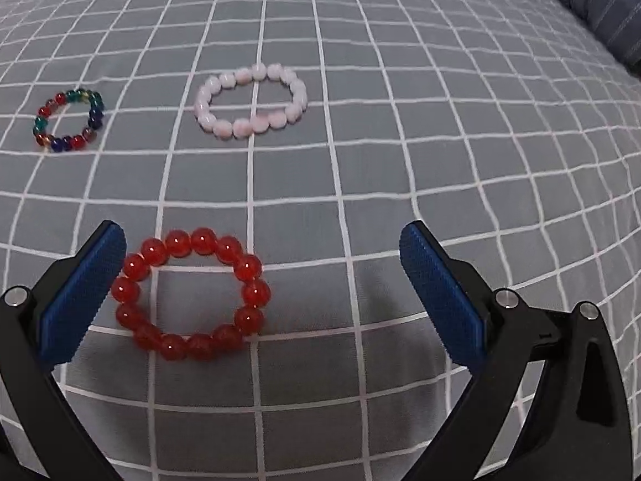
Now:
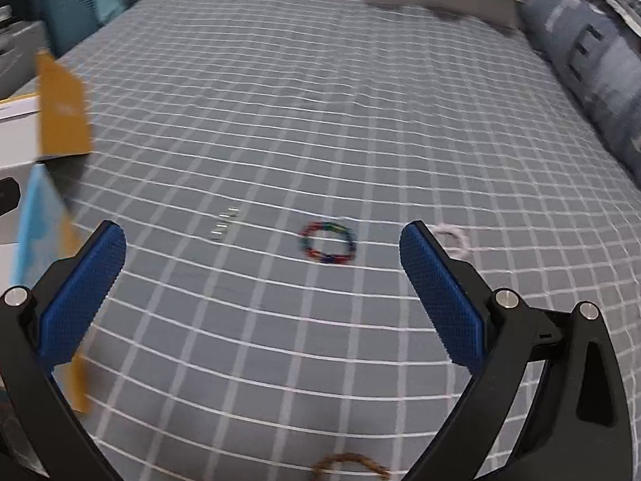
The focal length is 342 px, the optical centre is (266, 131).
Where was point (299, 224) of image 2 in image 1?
[42, 101]
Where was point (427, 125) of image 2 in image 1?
out of view
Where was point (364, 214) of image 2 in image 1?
[134, 70]
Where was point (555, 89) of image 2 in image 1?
out of view
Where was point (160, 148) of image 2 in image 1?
out of view
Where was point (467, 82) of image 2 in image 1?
out of view
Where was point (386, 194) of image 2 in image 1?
[182, 35]
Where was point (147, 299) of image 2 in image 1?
out of view
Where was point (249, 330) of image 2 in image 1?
out of view
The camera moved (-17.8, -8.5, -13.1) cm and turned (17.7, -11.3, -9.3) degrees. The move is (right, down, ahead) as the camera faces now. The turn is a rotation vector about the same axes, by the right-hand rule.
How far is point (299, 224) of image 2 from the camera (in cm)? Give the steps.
Match in image 1: (42, 101)
Lens distortion: too large to triangulate
Estimated depth ≈ 40.4 cm
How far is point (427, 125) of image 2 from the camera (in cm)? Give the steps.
Match in image 1: out of view, so can't triangulate
Estimated depth ≈ 59.6 cm
